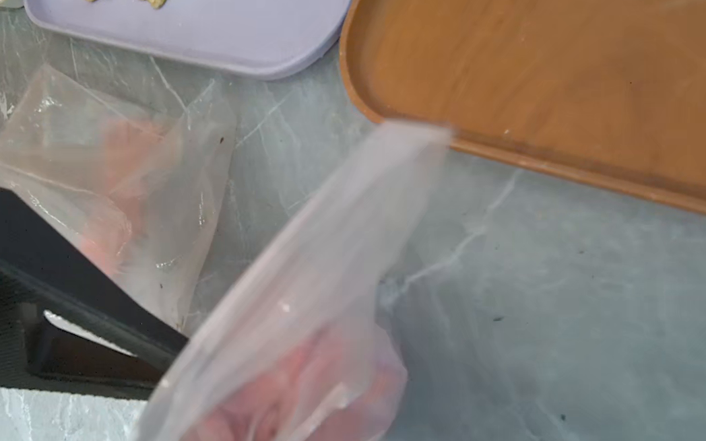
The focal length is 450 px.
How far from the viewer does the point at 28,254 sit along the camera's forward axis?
94mm

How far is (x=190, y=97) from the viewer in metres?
0.22

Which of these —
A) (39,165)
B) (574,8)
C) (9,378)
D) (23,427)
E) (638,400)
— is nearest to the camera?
(9,378)

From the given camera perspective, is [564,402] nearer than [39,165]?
Yes

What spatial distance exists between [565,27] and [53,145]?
0.25 meters

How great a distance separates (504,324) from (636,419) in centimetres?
4.1

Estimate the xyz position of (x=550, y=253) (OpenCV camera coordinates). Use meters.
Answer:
(0.061, 0.011, 0.169)

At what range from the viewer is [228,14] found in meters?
0.22

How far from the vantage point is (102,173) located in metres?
0.23

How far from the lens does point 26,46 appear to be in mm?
264

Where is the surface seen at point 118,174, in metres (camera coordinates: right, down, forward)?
(-0.126, -0.024, 0.223)

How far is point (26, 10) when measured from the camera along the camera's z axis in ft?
0.81

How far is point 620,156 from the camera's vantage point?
0.17 meters

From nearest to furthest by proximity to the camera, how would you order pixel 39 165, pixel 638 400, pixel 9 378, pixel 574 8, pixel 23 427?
pixel 9 378 → pixel 638 400 → pixel 574 8 → pixel 23 427 → pixel 39 165

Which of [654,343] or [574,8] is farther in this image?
[574,8]

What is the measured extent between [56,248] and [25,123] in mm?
210

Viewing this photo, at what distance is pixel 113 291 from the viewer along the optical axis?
0.11 m

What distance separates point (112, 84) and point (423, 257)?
18.9 centimetres

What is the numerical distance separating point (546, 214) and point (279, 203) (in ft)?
0.32

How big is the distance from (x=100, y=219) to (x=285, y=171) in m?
0.11

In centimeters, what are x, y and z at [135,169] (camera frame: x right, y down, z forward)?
(-11.5, -2.6, 22.1)

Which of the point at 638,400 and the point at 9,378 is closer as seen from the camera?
the point at 9,378

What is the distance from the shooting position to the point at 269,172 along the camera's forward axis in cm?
20.1
